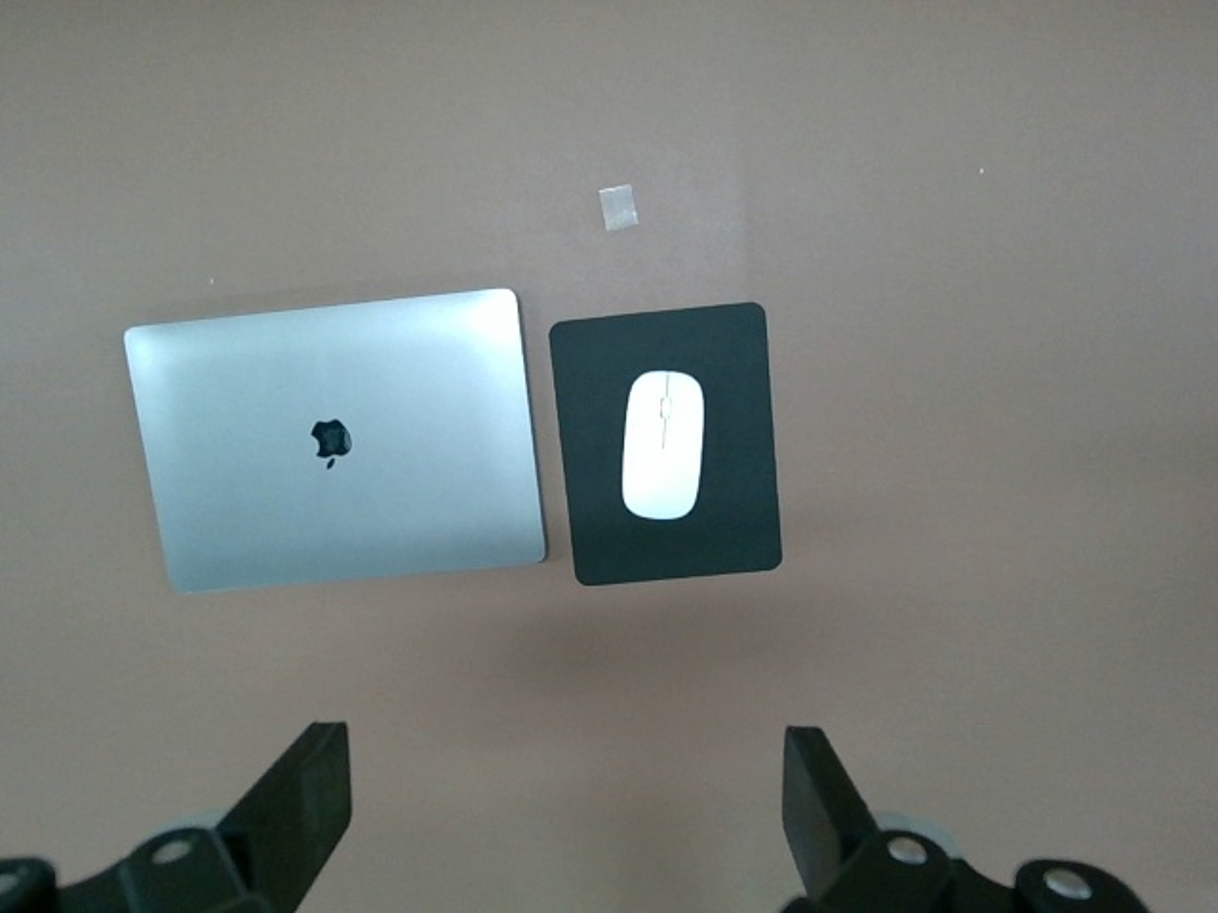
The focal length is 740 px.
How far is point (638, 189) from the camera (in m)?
0.540
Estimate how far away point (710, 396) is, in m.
0.560
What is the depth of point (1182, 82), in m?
0.518
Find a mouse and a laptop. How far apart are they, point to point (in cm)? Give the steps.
Mouse: pixel (667, 407), depth ≈ 55.0 cm
Laptop: pixel (339, 442), depth ≈ 56.2 cm
Difference across the image ≈ 25.0 cm
Depth difference = 56.2 − 55.0 = 1.2 cm
Distance = √(difference across the image² + depth difference²) = √(25.0² + 1.2²) = 25.0 cm
